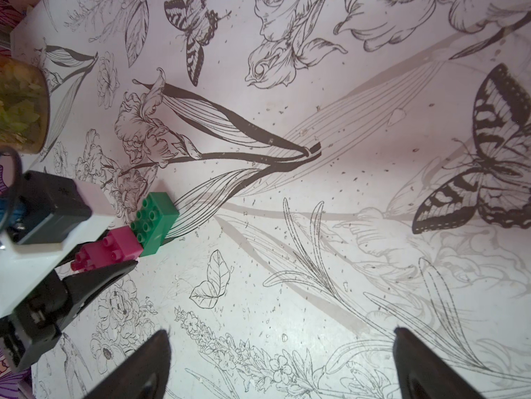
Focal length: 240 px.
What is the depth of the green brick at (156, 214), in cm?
24.4
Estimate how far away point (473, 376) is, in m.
0.135
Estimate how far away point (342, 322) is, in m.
0.171
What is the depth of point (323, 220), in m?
0.175
